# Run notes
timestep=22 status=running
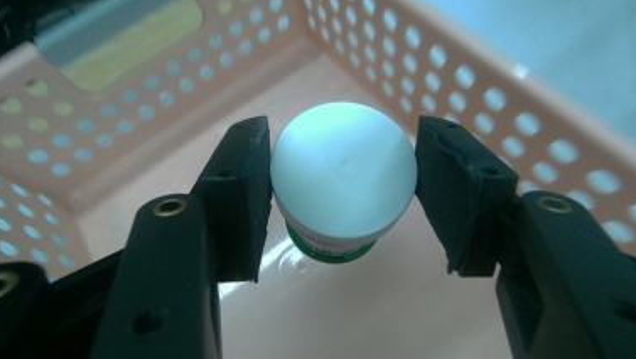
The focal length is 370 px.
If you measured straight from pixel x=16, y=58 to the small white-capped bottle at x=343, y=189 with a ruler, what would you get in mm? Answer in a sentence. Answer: A straight line from pixel x=16, y=58 to the small white-capped bottle at x=343, y=189 would be 182 mm long.
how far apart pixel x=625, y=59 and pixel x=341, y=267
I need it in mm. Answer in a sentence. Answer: The actual distance between pixel x=625, y=59 and pixel x=341, y=267 is close to 203 mm.
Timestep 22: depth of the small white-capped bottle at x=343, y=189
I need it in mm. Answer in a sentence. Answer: The range from the camera to the small white-capped bottle at x=343, y=189 is 95 mm.
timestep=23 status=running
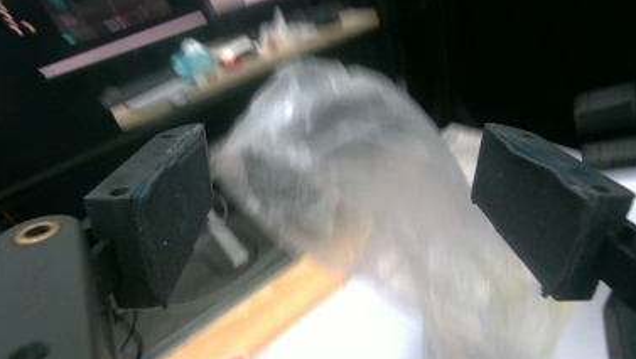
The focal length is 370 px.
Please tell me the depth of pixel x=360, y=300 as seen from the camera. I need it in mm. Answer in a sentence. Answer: Looking through the camera, pixel x=360, y=300 is about 452 mm away.
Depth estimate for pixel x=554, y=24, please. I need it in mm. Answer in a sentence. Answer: The z-distance from the camera to pixel x=554, y=24 is 1075 mm.
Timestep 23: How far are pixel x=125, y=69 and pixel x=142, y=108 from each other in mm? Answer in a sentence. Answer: A straight line from pixel x=125, y=69 to pixel x=142, y=108 would be 616 mm long.
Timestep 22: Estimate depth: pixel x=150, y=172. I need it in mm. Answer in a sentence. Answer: The range from the camera to pixel x=150, y=172 is 232 mm.
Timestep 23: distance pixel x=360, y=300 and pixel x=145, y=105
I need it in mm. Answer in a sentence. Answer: The 3D distance between pixel x=360, y=300 and pixel x=145, y=105 comes to 958 mm.
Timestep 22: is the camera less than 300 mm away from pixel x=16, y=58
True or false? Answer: True.
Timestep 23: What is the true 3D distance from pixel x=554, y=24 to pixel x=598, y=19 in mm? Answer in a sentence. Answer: Pixel x=598, y=19 lies at a distance from pixel x=554, y=24 of about 118 mm.
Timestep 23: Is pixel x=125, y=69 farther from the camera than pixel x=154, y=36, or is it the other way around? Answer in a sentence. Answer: As for pixel x=125, y=69 and pixel x=154, y=36, the farther away is pixel x=125, y=69.
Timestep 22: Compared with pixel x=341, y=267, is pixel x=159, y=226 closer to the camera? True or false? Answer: True.
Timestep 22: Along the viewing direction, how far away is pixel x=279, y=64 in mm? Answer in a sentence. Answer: The distance between the lens and pixel x=279, y=64 is 250 mm.
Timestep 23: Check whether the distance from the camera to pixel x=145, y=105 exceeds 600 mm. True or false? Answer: True.
